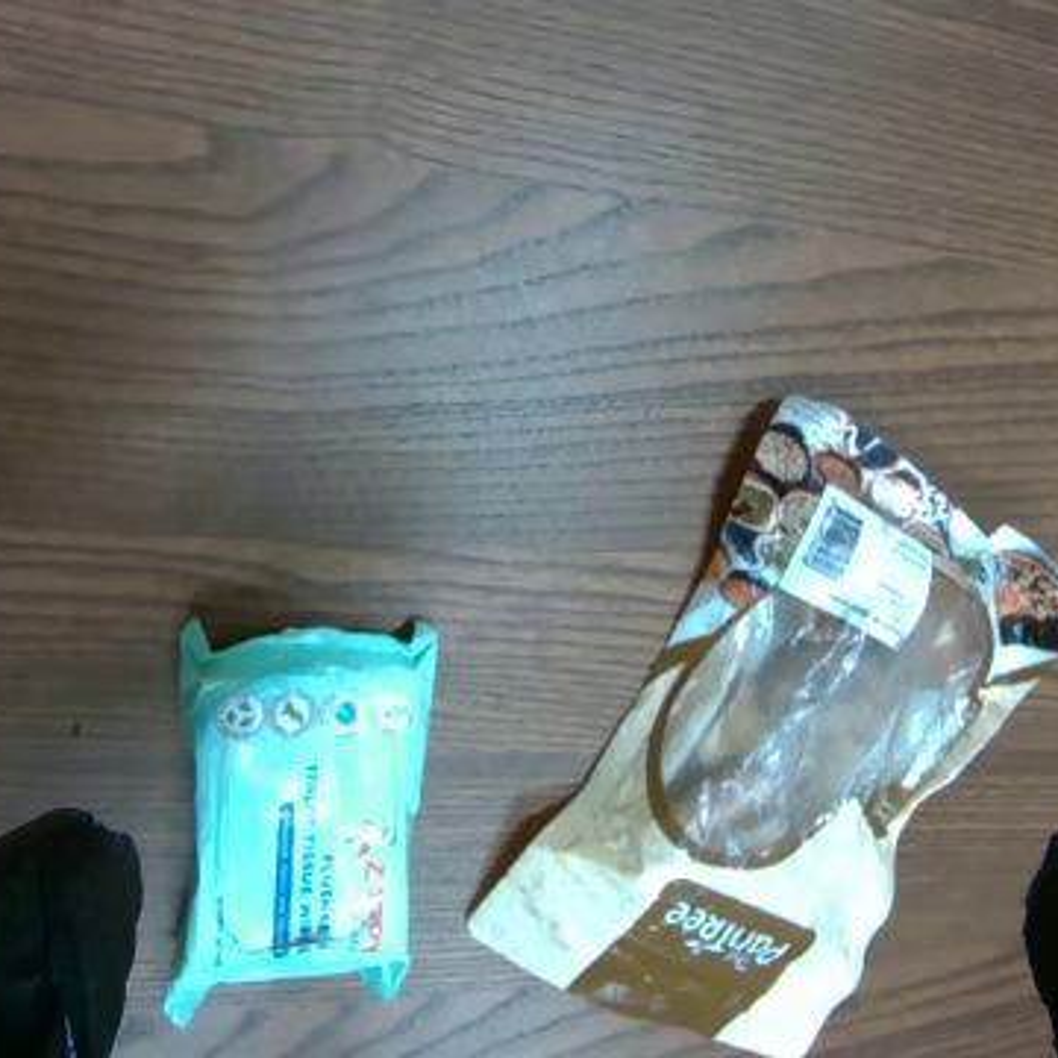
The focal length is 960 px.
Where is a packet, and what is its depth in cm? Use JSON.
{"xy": [312, 700], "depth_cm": 29.2}
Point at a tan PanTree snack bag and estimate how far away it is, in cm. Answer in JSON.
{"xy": [692, 900], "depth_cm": 33.1}
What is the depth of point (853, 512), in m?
0.325
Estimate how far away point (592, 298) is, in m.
0.319
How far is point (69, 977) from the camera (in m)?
0.089
